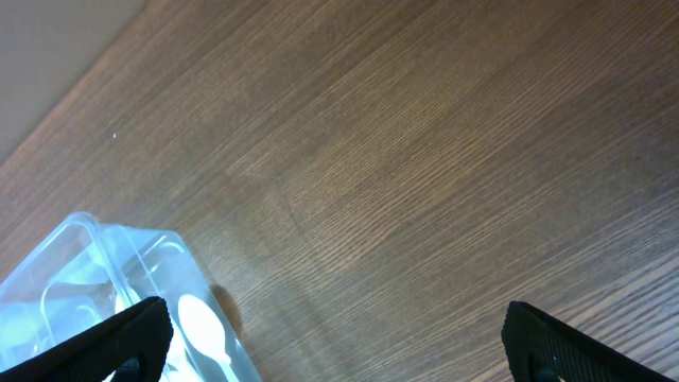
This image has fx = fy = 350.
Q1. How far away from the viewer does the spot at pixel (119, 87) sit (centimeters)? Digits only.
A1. 40

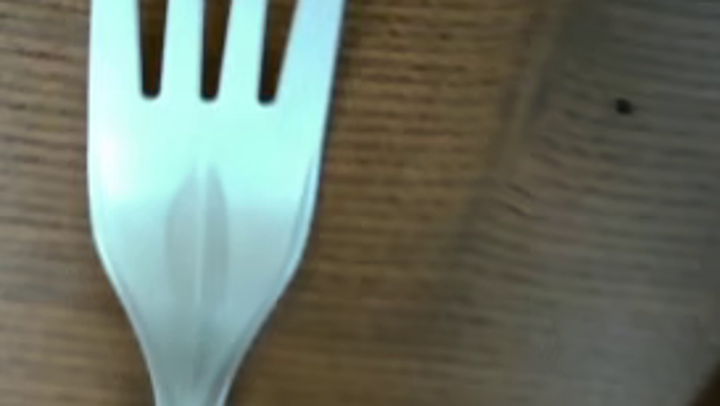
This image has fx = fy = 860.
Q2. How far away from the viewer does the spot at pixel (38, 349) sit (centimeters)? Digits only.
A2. 11

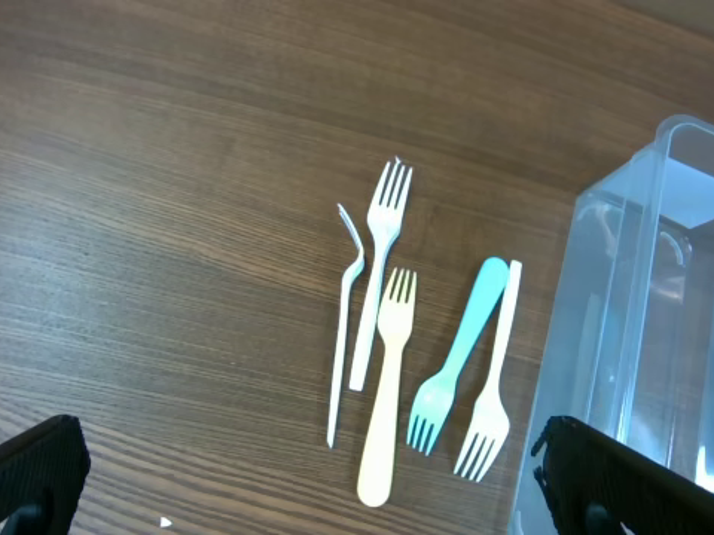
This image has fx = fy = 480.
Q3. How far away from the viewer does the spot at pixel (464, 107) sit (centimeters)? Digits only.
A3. 42

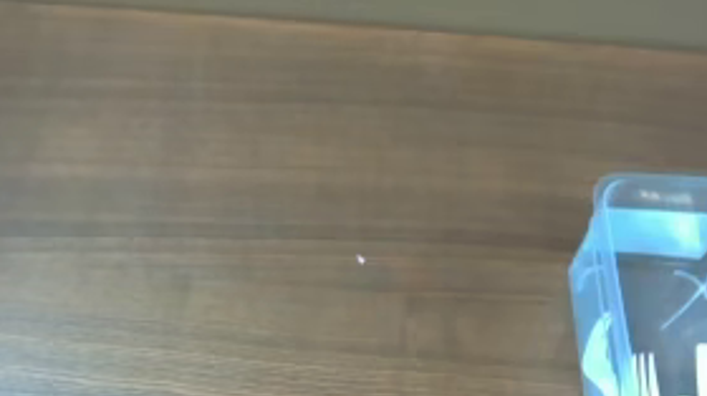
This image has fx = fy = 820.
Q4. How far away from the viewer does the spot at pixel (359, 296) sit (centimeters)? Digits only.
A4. 61

